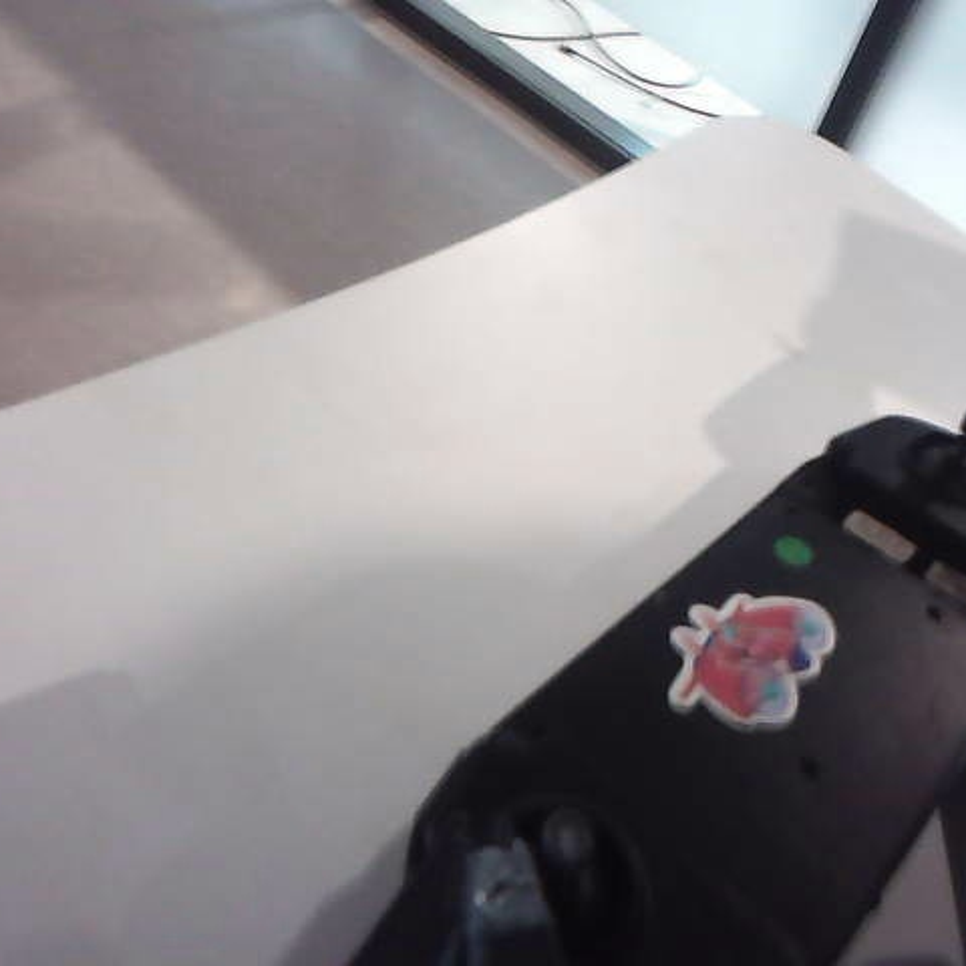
tool tip to the green light at pixel x=795, y=552 along axis (millimeters) = 152
required lateral move for the green light at pixel x=795, y=552 = right
